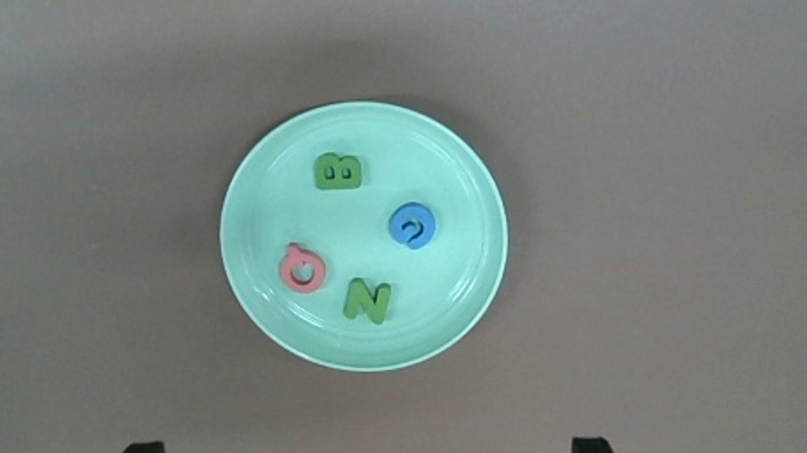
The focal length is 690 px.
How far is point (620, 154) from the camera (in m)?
0.48
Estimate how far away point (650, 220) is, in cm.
49.2
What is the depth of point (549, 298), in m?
0.51
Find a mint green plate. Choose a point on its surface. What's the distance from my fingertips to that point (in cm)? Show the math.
Where the fingertips would meet: pixel (369, 452), depth ≈ 16.4 cm
Mint green plate: pixel (291, 195), depth ≈ 48.5 cm
Ahead = object depth − fingertip depth = 48.5 − 16.4 = 32.1 cm
Right of the fingertips ≈ -7.7 cm
Down from the fingertips ≈ -6.5 cm
Total distance = √(ahead² + right² + down²) = √(32.1² + (-7.7)² + (-6.5)²) = 33.6 cm
